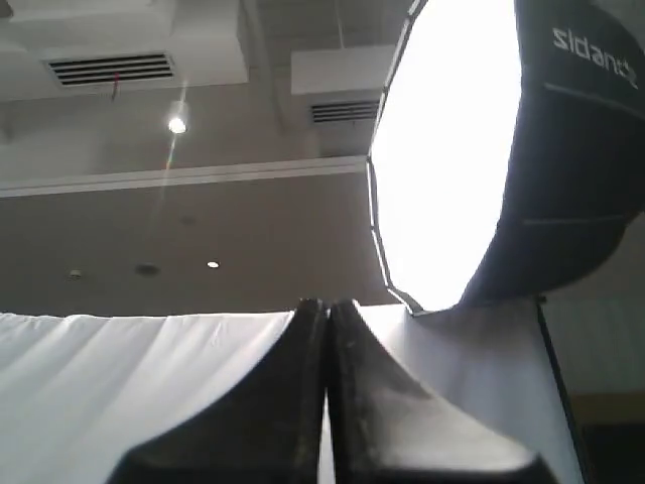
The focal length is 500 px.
Give the 3D distance separating the spot at (46, 235) and the spot at (144, 273). (in centimeters) No need to be exact.
Approximately 47 cm.
What's the camera depth reading for the spot at (38, 152) in centimeters? No need to be exact.
Approximately 239 cm.
how far away is the spot at (295, 252) from the camera in this shot
(in centimeters) No need to be exact.
Approximately 236 cm.
Find the distance between the spot at (144, 273) and the camera. (in centimeters) No need to be exact.
Approximately 247 cm.
Distance of the spot at (271, 148) from the lens in centimeters? No need to be exact.
Approximately 239 cm.
What's the camera's distance to the spot at (18, 227) in centimeters? No need to be exact.
Approximately 229 cm.
what is distance of the spot at (46, 235) to the camera
(in centimeters) No need to be exact.
Approximately 232 cm.
Would you say the spot at (628, 364) lies more than 100 cm from where the camera is? Return a boolean.
True
